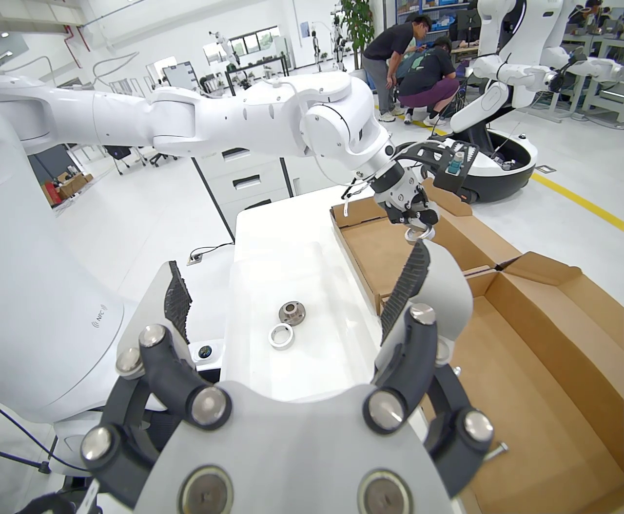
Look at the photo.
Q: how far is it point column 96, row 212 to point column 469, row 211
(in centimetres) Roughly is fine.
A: 389
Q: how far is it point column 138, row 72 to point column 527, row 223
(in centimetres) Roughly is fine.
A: 742
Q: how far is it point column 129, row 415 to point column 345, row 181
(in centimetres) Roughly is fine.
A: 117
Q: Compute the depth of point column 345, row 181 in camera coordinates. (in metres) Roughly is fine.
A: 1.15
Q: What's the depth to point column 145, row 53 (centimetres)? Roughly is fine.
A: 501
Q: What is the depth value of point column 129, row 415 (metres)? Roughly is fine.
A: 0.07
